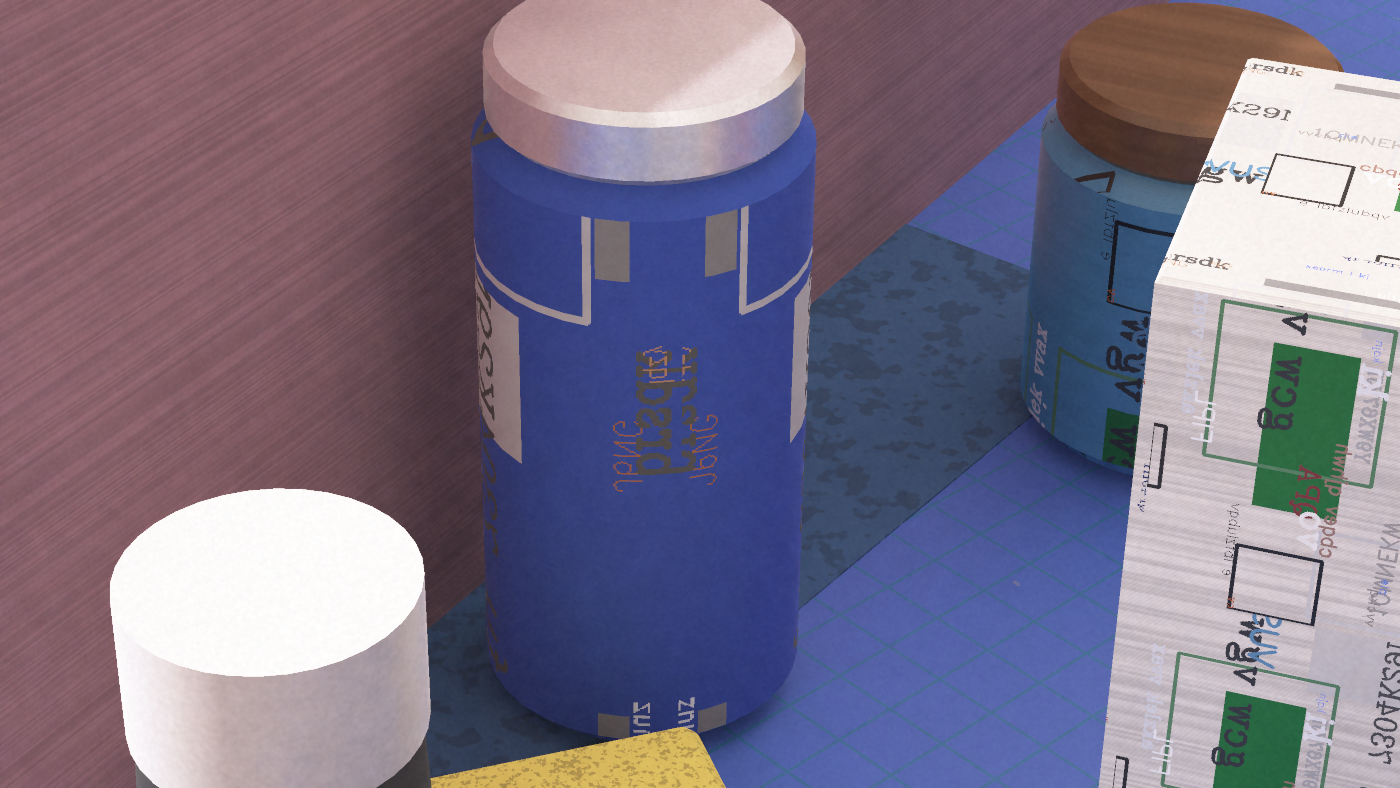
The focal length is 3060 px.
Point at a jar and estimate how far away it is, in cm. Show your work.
Position in the image: (643, 356)
Endpoints: (478, 370), (807, 370)
Size in the image = 807 - 478 = 329 px
Actual size: about 6.4 cm
Depth = focal length * actual size / size in the image = 3060 * 6.4 / 329 = 59.5 cm
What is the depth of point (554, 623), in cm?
61.2
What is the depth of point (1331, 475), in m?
0.40
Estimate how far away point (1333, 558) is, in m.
0.40
